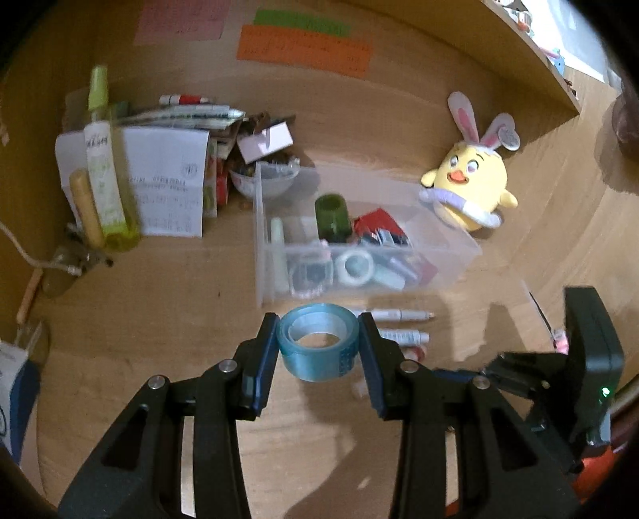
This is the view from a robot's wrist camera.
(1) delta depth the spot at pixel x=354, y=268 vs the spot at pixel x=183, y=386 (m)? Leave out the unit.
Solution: 0.149
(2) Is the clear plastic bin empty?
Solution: No, the clear plastic bin has several items in it.
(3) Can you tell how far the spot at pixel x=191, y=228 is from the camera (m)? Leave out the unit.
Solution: 0.272
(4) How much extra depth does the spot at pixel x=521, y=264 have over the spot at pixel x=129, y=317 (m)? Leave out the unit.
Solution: 0.187
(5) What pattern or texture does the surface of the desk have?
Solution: A light wood grain
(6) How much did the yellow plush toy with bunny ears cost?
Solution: I can't tell the plush toy's price from the photo.
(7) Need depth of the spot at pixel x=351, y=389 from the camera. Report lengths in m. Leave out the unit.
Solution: 0.183
